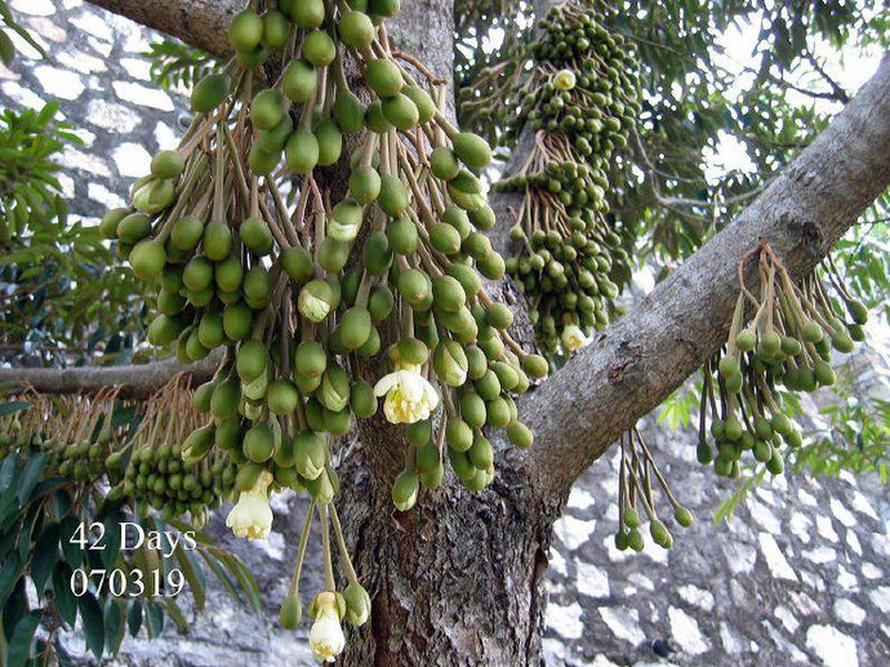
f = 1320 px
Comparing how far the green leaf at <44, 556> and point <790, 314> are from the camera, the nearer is point <790, 314>.
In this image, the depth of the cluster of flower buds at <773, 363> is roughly 1.31 meters.
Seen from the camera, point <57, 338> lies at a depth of 2.03 meters.
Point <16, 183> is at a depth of 1.86 meters.
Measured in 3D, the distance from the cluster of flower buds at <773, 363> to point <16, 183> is 1.11 meters.
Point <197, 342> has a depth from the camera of 1.03 meters.
